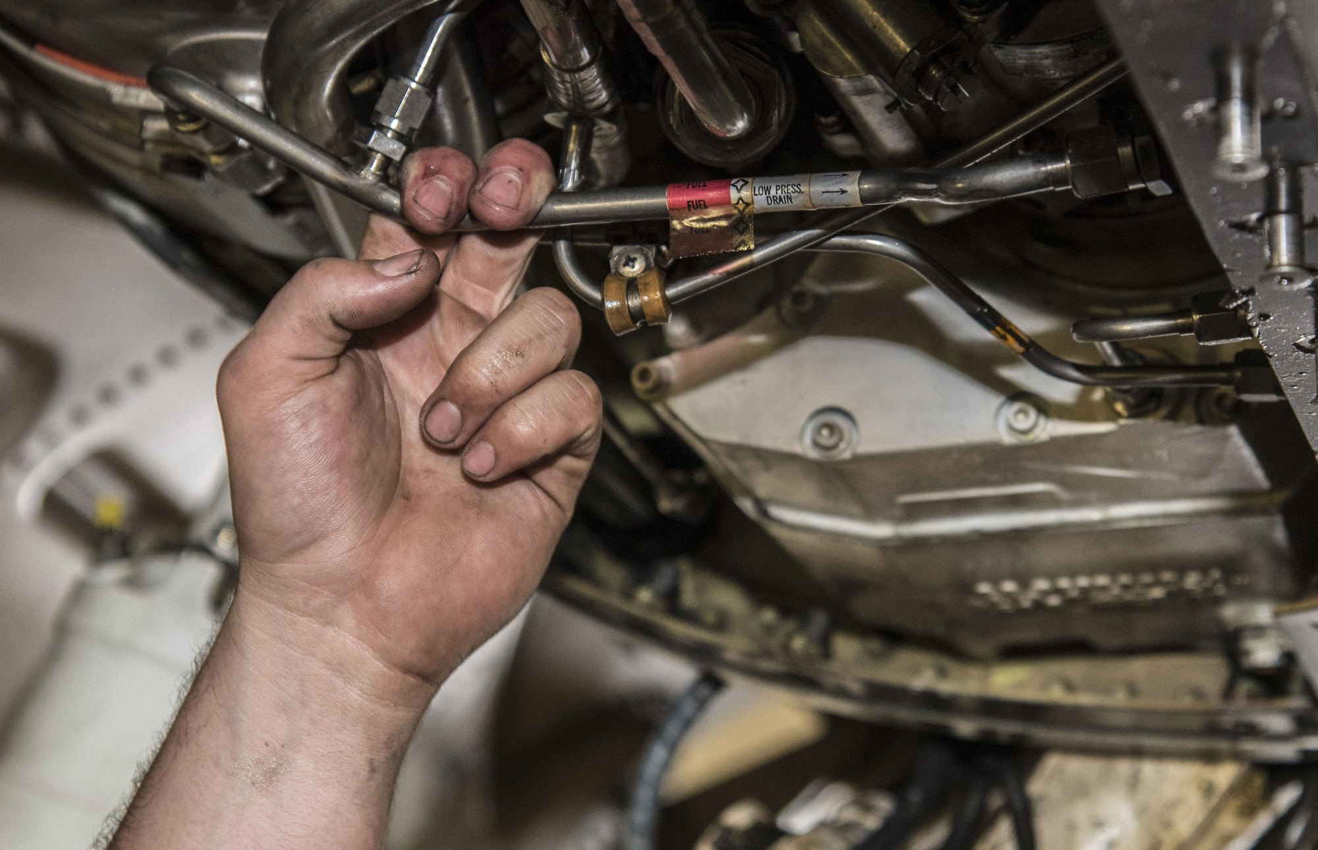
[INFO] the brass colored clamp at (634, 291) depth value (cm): 82.0
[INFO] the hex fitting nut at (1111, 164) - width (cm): 3.0
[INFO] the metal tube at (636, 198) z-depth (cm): 79.8
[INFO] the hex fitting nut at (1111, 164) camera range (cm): 74.6
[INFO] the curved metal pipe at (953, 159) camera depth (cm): 78.7
